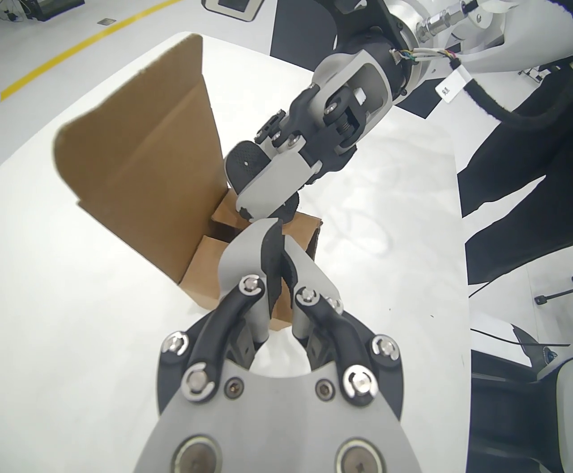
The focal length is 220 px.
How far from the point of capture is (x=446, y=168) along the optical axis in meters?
0.360

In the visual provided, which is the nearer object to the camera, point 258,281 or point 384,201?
point 258,281

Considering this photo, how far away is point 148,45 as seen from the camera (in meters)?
1.463

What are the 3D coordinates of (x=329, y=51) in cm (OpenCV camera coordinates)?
(19.7, -73.5, 80.0)

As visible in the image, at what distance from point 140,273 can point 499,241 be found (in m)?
0.872

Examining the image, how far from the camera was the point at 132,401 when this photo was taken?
166mm

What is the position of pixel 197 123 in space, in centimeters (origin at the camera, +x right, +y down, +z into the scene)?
(-4.4, -6.2, 11.3)

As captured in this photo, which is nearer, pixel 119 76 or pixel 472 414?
pixel 119 76

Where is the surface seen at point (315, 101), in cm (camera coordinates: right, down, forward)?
(2.1, -7.8, 11.9)

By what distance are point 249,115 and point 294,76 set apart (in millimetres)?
155

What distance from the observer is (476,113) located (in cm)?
198.3

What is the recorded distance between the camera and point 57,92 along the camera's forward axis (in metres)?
1.126

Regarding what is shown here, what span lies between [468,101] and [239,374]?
10.479 feet

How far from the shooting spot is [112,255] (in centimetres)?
21.2

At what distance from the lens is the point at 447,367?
216 mm

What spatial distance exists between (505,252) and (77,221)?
0.943m

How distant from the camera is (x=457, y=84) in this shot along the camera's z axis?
110 mm

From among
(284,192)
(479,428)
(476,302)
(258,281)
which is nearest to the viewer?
(258,281)

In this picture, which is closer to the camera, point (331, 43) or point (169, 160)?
point (169, 160)

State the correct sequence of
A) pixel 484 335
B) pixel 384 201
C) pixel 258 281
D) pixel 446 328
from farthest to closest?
pixel 484 335 → pixel 384 201 → pixel 446 328 → pixel 258 281

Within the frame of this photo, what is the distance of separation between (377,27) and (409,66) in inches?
1.38

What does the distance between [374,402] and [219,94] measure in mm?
415

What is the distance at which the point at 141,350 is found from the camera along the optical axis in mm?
183
